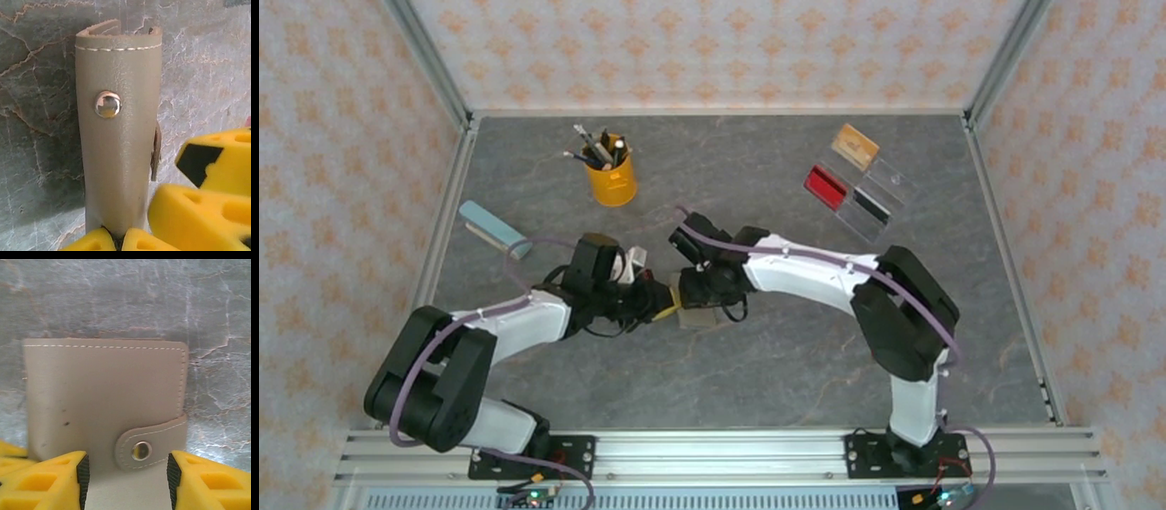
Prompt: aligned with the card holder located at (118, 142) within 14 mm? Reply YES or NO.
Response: NO

